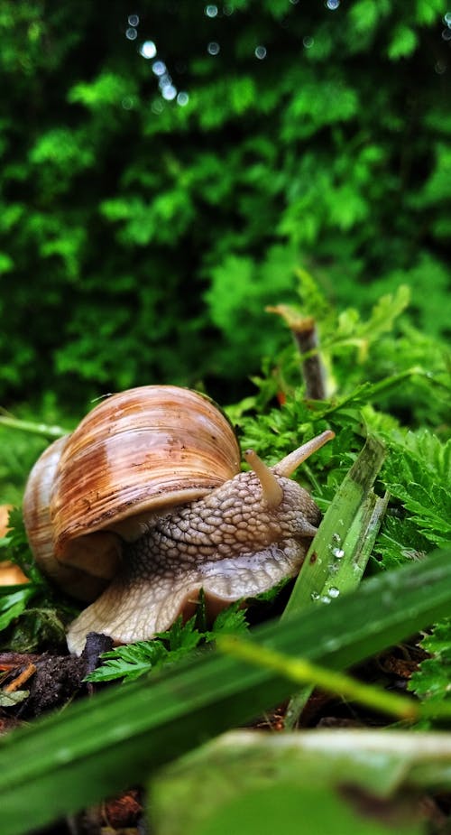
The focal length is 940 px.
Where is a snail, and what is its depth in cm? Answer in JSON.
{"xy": [161, 513], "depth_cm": 16.4}
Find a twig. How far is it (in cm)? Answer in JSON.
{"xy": [306, 349], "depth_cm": 22.0}
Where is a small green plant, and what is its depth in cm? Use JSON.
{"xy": [168, 645], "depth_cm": 14.1}
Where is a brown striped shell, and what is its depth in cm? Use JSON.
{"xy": [123, 479], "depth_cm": 15.5}
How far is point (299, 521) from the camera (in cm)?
15.4
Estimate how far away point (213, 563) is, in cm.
15.7
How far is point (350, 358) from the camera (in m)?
0.25
